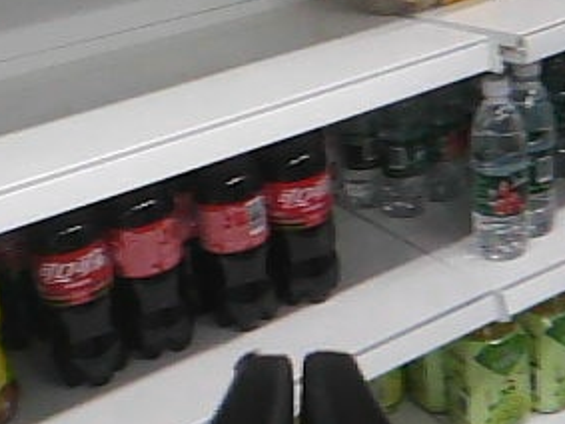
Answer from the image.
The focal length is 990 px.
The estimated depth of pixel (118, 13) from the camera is 113 cm.
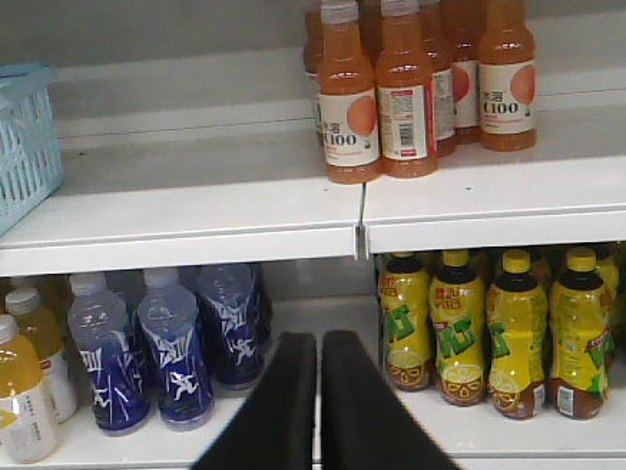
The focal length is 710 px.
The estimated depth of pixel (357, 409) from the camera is 9 cm.
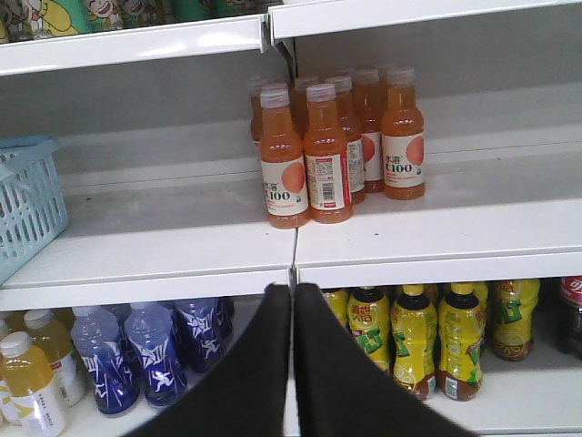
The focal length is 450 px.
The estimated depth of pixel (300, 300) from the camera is 10 cm.
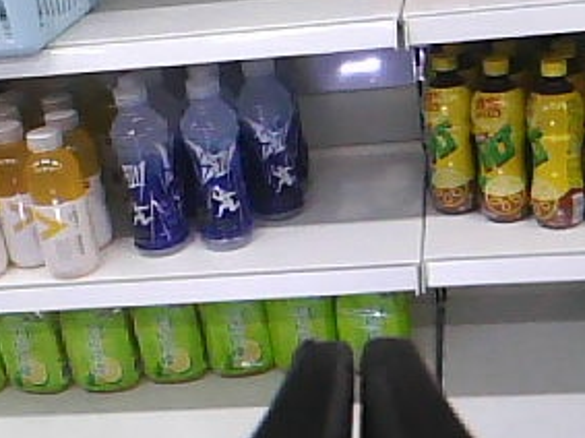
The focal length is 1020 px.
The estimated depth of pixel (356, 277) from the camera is 109 cm.
